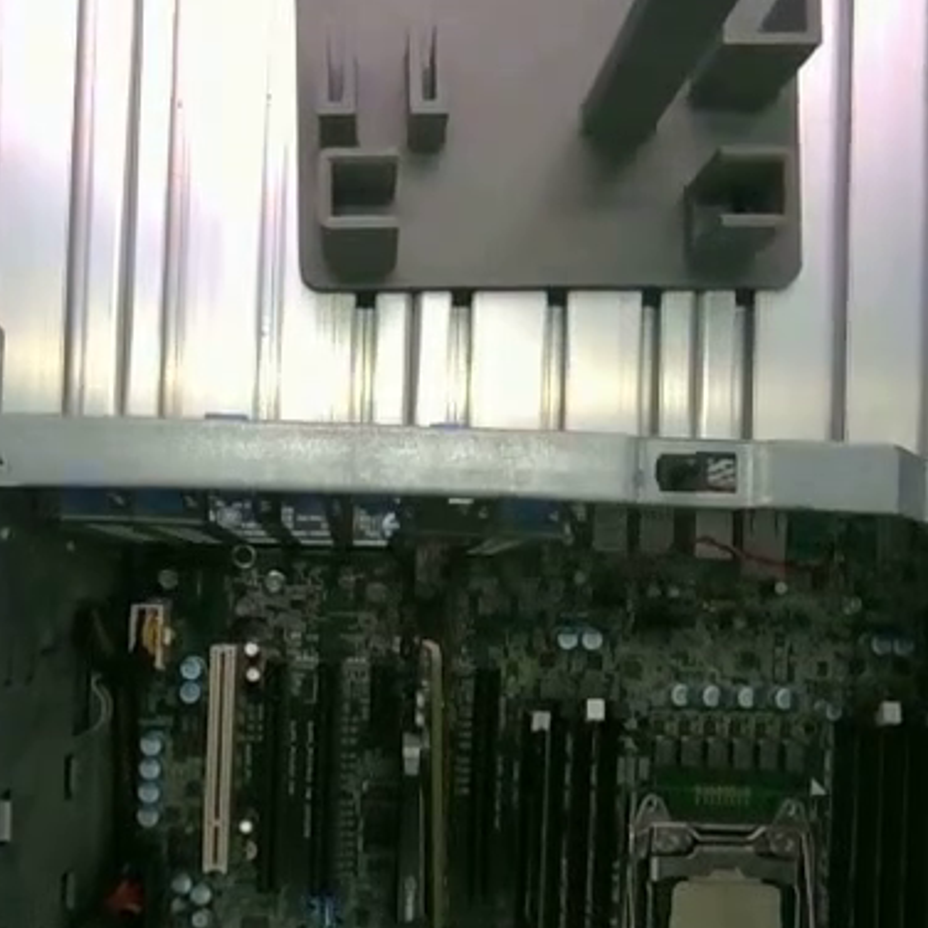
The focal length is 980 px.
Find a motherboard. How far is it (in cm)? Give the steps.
Location: (541, 726)
Edge pixels: (128, 776), (836, 773)
Size in the image = √((836 - 128)² + (776 - 773)²) = 708 px
Actual size ≈ 27.9 cm
Depth = focal length · actual size / size in the image = 980 · 27.9 / 708 = 38.6 cm
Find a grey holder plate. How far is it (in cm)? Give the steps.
Location: (475, 146)
Edge pixels: (299, 138), (795, 138)
Size in the image = 795 - 299 = 496 px
Actual size ≈ 20.5 cm
Depth = focal length · actual size / size in the image = 980 · 20.5 / 496 = 40.5 cm
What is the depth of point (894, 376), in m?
0.41
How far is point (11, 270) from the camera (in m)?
0.40
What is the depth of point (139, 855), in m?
0.37
